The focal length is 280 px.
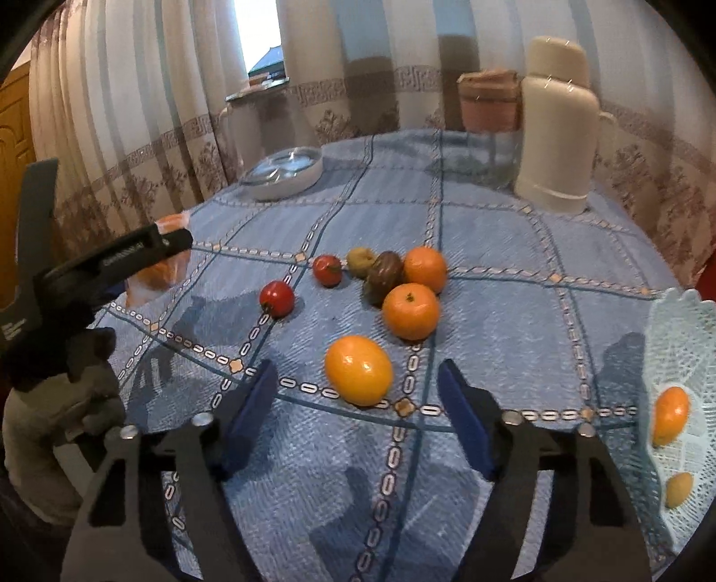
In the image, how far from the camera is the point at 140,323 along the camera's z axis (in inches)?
9.18

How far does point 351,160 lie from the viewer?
469 millimetres

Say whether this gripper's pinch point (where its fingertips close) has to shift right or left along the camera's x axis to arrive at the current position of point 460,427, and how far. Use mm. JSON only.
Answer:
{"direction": "right", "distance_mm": 35}

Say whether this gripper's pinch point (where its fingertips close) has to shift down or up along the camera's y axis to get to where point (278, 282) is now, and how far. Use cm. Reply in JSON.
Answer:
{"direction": "up", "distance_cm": 4.5}

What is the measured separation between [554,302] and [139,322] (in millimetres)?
407

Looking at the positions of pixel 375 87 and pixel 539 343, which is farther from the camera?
pixel 375 87

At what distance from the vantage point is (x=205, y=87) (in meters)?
0.436

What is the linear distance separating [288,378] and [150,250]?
0.124 metres

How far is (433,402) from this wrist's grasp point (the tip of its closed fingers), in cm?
6.1

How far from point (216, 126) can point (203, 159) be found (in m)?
0.086

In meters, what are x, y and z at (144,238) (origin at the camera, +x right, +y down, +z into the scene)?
(-0.120, -0.031, 0.121)

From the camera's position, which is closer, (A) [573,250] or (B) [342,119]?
(A) [573,250]

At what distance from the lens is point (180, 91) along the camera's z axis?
425mm

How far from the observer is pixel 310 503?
4.65 inches

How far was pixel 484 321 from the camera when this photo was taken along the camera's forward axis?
19.0 centimetres

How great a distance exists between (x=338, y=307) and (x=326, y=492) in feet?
0.464

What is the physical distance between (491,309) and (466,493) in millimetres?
136

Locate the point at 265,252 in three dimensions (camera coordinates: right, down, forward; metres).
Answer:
(-0.100, -0.046, 0.295)

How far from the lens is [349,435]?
147 mm

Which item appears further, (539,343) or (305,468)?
(539,343)

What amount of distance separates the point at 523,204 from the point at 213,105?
26.12 inches

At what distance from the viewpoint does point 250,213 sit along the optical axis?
15.13 inches

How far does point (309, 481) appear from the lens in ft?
0.420

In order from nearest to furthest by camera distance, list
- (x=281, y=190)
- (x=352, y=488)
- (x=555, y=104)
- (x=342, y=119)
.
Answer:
1. (x=352, y=488)
2. (x=555, y=104)
3. (x=281, y=190)
4. (x=342, y=119)

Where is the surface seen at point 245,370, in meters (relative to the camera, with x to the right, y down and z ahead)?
(-0.082, 0.058, 0.191)

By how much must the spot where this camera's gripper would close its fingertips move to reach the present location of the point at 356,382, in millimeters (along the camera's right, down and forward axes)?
(0, 12, 16)

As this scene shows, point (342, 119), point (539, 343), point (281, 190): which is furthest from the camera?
point (342, 119)
